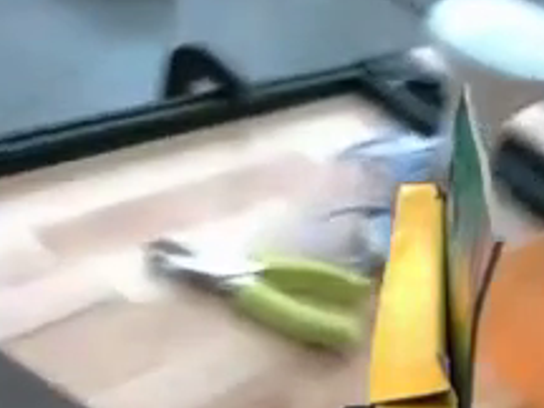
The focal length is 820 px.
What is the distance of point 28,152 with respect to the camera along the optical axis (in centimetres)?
54.6

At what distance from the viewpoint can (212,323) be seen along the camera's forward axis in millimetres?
465

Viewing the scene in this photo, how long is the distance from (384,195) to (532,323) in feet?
0.559

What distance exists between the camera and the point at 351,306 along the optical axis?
0.492 metres

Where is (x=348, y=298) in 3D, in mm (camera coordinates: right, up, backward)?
(47, -58, -491)

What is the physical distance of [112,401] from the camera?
406mm

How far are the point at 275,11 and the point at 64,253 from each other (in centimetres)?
262.4

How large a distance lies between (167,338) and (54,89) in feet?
6.354

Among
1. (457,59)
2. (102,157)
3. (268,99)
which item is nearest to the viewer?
(457,59)

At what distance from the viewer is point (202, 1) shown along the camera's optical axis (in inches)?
116.18

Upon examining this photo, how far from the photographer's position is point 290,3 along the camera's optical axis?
10.174ft

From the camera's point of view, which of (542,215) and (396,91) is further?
(396,91)

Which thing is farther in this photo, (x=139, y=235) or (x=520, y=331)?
(x=139, y=235)

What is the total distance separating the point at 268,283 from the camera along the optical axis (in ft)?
1.595

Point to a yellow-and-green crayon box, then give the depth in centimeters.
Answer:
(424,343), 9.3 centimeters

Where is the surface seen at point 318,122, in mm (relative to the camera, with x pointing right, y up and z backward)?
(40, 65, -680)

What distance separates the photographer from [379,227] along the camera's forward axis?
0.547 metres

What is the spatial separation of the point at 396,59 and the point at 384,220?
265 millimetres
